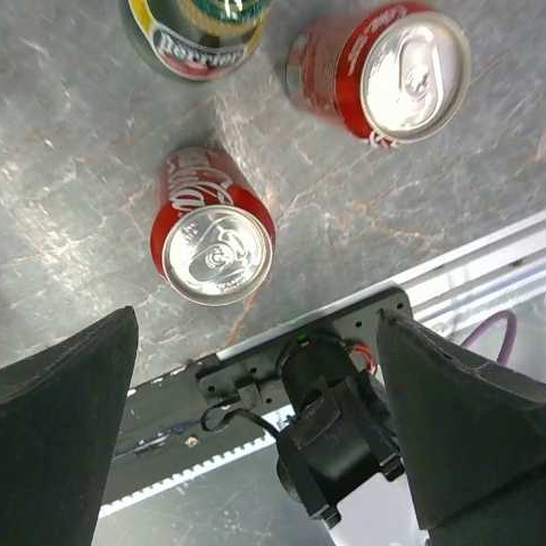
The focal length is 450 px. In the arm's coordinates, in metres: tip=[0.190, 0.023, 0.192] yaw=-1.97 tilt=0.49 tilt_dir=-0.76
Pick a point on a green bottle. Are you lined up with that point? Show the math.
Green bottle: at (196, 33)
Going straight down, the gripper lands at: (228, 246)
Error right in the picture ≈ -0.012 m
Error up in the picture ≈ 0.090 m
Picture right, in the arm's axes = (cos(yaw), sin(yaw)) = (cos(-1.97), sin(-1.97)) = (-0.389, -0.921)
Picture up, in the arm's axes = (-sin(yaw), cos(yaw)) = (0.921, -0.389)
Move = error right × picture right + error up × picture up = -0.012 × (-0.389, -0.921) + 0.090 × (0.921, -0.389) = (0.088, -0.024) m
New position = tip + move = (0.190, 0.023) + (0.088, -0.024) = (0.278, -0.001) m
Distance to move = √(0.088² + (-0.024)²) = 0.091 m
Lined up (within 0.02 m)? 0.091 ≥ 0.02, so no
